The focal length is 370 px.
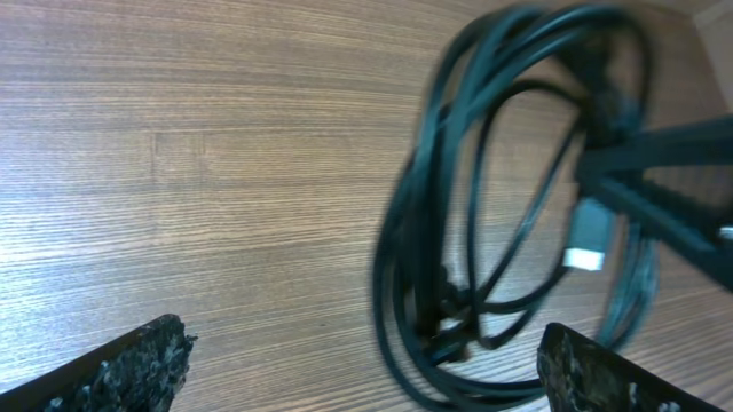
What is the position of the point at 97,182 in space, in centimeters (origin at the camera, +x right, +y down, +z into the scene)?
(-20.3, -1.8, 27.7)

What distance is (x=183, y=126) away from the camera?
312mm

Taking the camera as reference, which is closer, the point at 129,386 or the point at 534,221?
the point at 129,386

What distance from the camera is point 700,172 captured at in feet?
0.480

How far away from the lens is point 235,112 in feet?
1.089

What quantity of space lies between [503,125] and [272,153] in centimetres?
28.7

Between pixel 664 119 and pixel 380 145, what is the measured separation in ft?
1.746

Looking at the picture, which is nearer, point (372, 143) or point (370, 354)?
point (370, 354)

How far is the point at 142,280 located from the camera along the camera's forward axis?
0.272m

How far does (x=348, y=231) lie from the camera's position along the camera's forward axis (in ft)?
1.127

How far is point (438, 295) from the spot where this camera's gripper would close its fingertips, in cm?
3.0

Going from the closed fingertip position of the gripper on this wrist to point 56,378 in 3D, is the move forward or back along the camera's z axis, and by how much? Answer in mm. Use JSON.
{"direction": "back", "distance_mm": 34}

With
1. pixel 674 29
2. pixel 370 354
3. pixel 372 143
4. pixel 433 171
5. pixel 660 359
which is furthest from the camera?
pixel 674 29

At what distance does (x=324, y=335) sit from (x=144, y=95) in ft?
0.821

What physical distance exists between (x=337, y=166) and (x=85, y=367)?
0.986 ft

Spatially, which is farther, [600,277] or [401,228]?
[600,277]

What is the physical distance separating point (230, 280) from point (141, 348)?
0.228 metres

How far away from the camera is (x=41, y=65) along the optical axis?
0.283 meters

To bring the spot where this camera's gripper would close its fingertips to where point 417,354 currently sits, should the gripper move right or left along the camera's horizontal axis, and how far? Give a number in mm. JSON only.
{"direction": "right", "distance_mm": 18}

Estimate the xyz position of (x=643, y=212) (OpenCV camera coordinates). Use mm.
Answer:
(120, 2, 159)

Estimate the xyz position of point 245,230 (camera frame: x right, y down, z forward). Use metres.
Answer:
(-0.101, 0.020, 0.309)

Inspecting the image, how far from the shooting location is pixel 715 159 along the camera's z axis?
137 mm

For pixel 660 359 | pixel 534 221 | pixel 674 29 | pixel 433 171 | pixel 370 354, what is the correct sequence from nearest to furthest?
pixel 433 171, pixel 370 354, pixel 534 221, pixel 660 359, pixel 674 29

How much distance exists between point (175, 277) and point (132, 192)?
74 millimetres

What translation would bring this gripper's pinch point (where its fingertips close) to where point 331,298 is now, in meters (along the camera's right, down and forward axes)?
(-0.030, 0.045, 0.226)

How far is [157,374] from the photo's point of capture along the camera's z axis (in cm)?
8.3

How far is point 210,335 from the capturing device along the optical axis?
0.916 feet
